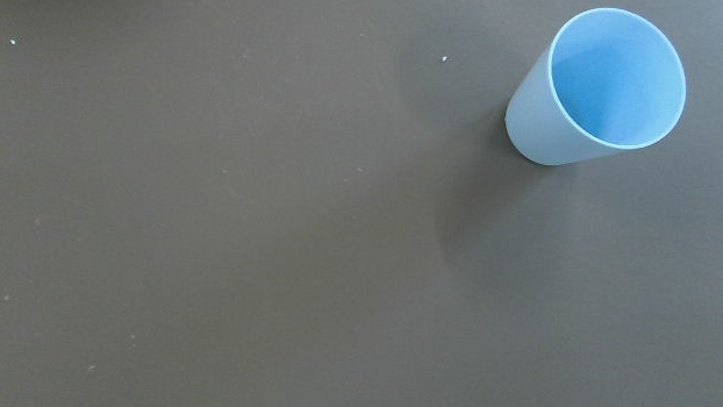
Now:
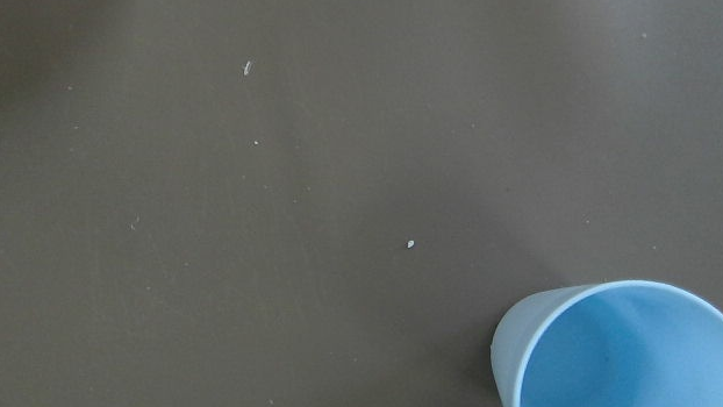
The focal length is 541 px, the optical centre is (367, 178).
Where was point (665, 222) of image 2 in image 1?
hidden
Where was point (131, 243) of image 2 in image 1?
[246, 66]
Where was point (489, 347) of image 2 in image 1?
[504, 120]
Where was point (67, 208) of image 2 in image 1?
[194, 44]
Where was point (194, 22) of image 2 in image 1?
out of view
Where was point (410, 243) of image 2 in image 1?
[444, 58]
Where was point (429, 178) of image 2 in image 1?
[451, 16]
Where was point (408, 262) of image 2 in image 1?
[443, 70]
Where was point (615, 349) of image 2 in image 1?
[583, 114]
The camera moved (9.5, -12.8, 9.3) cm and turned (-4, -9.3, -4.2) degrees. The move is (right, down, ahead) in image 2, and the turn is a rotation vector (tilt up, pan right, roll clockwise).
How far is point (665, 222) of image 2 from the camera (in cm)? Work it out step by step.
Match in image 1: hidden, so can't triangulate
Depth ≈ 24.7 cm
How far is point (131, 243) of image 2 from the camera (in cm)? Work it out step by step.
Match in image 1: (246, 66)
Lens distortion: small
Corrected for the turn = (246, 66) rotated by (4, 9.3, 4.2) degrees = (344, 23)
Parallax in y = 23 − 243 = -220 px
Pixels from centre = 23 − 178 = -155 px
Depth = (focal length × move down − pixels from centre × move ahead) / parallax = (541 × (-12.8) − (-155) × 9.3) / (-220) = (-6924.8 − (-1441.5)) / (-220) = -5483.3 / (-220) = 24.9 cm
